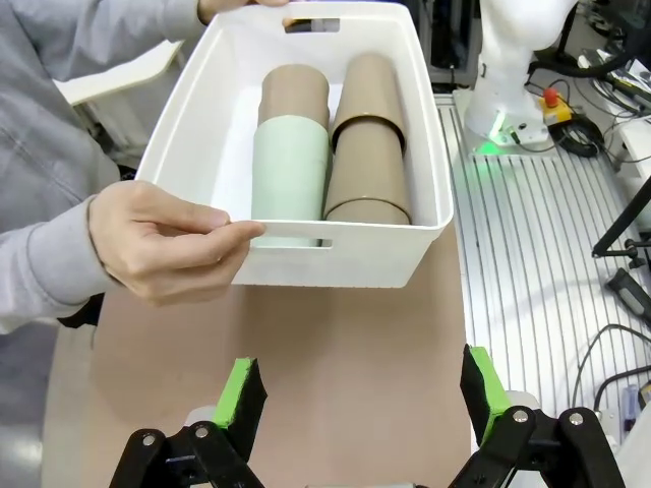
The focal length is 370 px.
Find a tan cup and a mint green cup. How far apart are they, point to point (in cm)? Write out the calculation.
Tan cup: pixel (367, 168), depth ≈ 32.0 cm
Mint green cup: pixel (290, 142), depth ≈ 34.6 cm
Difference across the image ≈ 7.8 cm
Depth difference = 34.6 − 32.0 = 2.6 cm
Straight-line distance = √(difference across the image² + depth difference²) = √(7.8² + 2.6²) = 8.2 cm
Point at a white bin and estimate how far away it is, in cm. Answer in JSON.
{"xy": [197, 158], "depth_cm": 36.9}
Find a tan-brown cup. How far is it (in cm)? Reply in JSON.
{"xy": [295, 88], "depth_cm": 38.5}
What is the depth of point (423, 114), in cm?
31.6
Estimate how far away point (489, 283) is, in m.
0.656
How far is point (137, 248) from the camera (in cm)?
20.8
